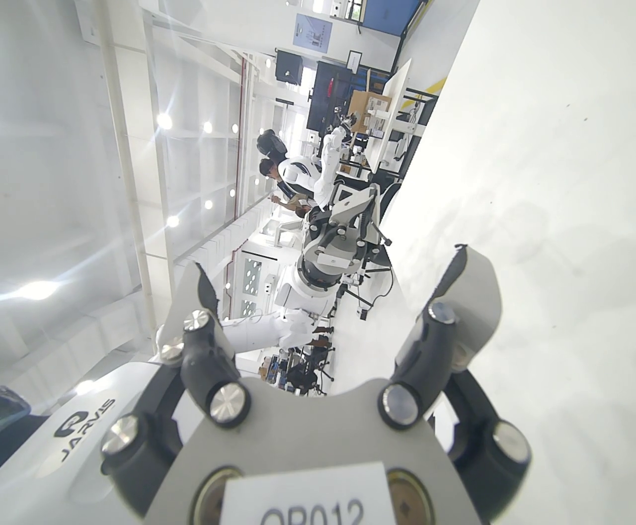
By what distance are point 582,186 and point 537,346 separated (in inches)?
4.82

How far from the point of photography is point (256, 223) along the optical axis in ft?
19.105

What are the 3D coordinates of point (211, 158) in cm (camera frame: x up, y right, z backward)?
(186.3, -221.5, -447.4)

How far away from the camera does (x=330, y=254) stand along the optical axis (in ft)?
0.855

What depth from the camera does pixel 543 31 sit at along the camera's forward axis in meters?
0.233

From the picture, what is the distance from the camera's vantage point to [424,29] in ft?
9.732

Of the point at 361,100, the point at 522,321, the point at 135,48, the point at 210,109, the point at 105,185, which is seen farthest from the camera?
the point at 210,109

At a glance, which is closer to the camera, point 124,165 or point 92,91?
point 92,91

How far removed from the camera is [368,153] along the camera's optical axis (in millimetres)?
1819

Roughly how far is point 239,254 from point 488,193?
18.992ft

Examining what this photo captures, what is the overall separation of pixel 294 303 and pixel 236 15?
5.318m

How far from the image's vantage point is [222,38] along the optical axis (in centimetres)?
375.2

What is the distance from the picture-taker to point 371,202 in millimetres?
203

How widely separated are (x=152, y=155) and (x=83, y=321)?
8.092 feet

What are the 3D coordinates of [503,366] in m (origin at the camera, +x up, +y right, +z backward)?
(-0.097, 0.153, -0.188)

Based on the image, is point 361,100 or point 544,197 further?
point 361,100

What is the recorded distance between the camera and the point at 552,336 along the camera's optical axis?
159 millimetres

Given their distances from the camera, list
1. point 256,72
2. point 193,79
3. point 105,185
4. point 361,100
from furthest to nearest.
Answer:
point 256,72
point 193,79
point 105,185
point 361,100

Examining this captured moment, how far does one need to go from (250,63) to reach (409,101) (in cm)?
388.7

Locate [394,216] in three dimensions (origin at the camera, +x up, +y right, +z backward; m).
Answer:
(0.089, 0.187, -0.573)

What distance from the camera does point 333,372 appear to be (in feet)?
13.327

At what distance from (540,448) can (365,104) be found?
1619 mm
